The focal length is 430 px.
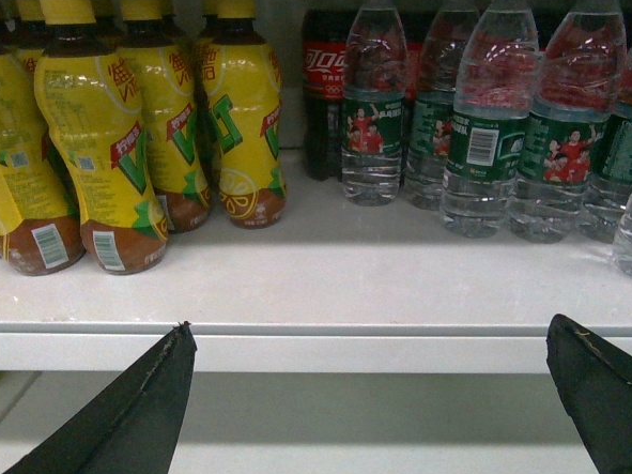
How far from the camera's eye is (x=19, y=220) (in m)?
0.334

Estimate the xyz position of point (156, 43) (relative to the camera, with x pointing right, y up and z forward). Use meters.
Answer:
(-0.127, 0.155, 0.350)

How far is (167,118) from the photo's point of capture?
1.196 ft

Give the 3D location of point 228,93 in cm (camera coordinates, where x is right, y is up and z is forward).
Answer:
(-7.2, 11.7, 35.6)

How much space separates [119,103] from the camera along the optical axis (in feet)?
0.986

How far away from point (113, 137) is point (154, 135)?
6.4 cm

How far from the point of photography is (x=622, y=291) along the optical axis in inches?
12.96

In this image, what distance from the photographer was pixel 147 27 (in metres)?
0.350

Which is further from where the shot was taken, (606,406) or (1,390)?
(1,390)

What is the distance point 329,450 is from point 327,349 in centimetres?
25.0

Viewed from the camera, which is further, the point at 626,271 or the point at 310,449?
the point at 310,449

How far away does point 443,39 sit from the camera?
388 mm

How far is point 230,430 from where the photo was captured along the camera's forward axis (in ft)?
1.682

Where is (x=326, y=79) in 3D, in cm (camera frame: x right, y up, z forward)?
(1.1, 16.8, 46.2)

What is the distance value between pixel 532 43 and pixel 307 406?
45.9 cm

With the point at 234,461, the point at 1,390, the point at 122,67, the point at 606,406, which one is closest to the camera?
the point at 606,406

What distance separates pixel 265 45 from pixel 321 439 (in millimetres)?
424

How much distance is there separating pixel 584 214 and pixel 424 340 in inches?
8.84

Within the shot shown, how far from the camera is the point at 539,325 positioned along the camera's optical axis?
0.982ft

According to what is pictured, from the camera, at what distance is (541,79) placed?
1.120ft

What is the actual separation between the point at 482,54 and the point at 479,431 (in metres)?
0.419

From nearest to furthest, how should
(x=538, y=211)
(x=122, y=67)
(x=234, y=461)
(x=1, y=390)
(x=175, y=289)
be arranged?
(x=122, y=67), (x=175, y=289), (x=538, y=211), (x=234, y=461), (x=1, y=390)

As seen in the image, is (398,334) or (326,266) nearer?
(398,334)
